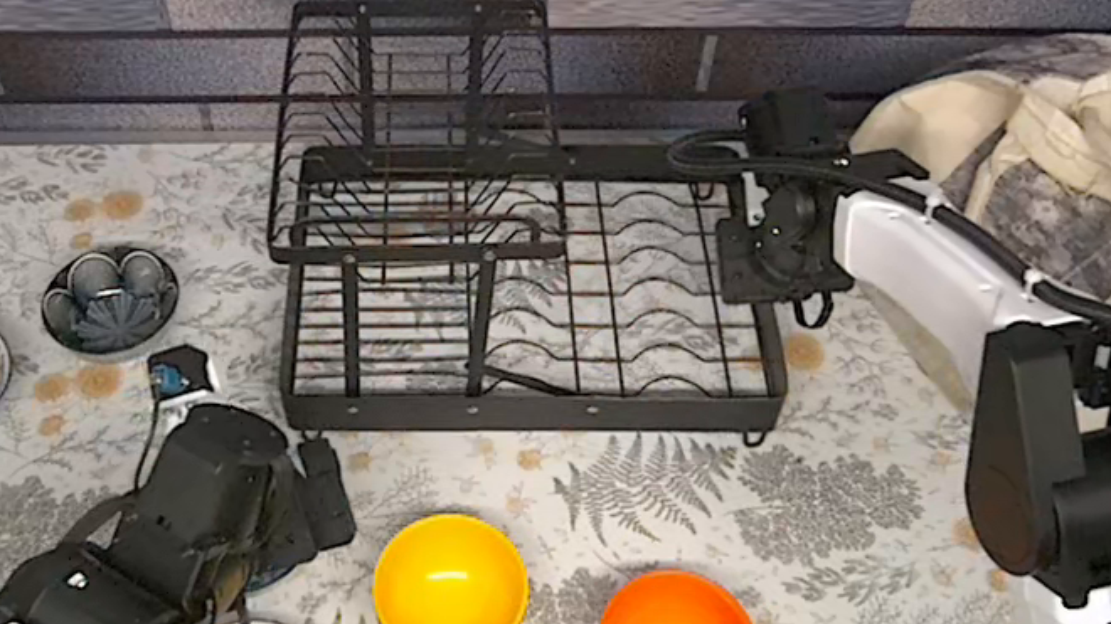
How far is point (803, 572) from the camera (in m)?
0.94
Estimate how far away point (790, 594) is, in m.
0.93
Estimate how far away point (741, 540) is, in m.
0.96
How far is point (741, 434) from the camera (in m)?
1.00
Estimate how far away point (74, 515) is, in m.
0.98
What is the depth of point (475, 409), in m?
0.97
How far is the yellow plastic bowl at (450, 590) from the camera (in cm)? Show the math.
Actual size ≈ 11.5 cm
Edges: (372, 590), (529, 590)
Apparent size = 529 - 372 = 157 px
Focal length ≈ 1220 px
Depth = focal length × actual size / apparent size = 1220 × 11.5 / 157 = 89.4 cm
